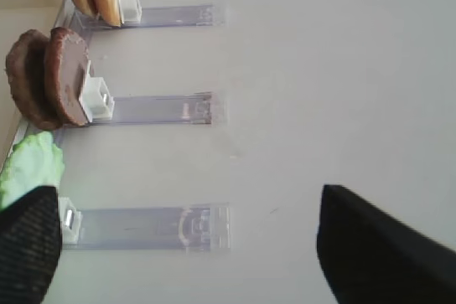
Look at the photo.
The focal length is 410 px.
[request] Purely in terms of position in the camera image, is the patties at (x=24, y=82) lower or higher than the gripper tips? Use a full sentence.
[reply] In the camera image, the patties at (x=24, y=82) appears higher than the gripper tips.
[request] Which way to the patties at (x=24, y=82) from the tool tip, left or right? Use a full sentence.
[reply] With respect to the fingers, the patties at (x=24, y=82) is located on the left.
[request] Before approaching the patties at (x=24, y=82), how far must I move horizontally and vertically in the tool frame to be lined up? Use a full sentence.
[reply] In the gripper frame, pointing the fingers straight at the patties at (x=24, y=82) calls for a shift of 0.138 meters to the left and 0.025 meters down.
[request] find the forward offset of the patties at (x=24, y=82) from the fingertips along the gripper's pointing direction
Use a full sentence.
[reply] Depth-wise, along the approach, the patties at (x=24, y=82) lies in front of the fingers by 0.234 meters.
